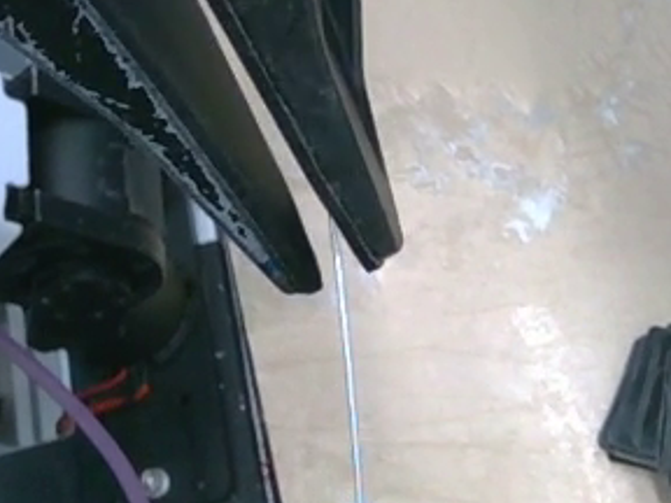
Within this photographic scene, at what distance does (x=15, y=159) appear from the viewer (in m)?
0.361

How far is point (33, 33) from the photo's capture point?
0.420 feet

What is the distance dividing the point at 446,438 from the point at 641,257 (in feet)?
0.404

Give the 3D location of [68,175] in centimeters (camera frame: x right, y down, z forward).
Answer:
(-9.5, -2.6, 37.3)

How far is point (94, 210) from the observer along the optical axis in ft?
1.222

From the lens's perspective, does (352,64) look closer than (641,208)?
Yes

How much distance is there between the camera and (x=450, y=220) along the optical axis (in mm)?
490

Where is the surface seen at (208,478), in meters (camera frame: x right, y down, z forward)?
(-0.057, 0.103, 0.452)

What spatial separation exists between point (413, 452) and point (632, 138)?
0.185 m

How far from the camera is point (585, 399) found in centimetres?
43.9

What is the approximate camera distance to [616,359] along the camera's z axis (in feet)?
1.455

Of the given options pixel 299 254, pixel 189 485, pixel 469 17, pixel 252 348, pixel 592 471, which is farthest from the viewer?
pixel 469 17

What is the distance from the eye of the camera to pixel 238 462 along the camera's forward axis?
45.7 cm

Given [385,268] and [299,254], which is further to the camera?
[385,268]

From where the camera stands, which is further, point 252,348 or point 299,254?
point 252,348

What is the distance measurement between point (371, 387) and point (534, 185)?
126mm

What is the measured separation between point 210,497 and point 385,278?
0.131 m

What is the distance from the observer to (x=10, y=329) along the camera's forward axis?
19.91 inches

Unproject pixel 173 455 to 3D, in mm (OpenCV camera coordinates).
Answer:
(-74, 94, 461)

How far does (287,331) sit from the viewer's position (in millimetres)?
485

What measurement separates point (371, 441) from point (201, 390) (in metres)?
0.083

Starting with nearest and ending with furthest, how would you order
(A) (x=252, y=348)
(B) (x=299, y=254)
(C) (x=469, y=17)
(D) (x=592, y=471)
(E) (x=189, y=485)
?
(B) (x=299, y=254)
(D) (x=592, y=471)
(E) (x=189, y=485)
(A) (x=252, y=348)
(C) (x=469, y=17)

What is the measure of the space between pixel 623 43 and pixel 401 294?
170mm
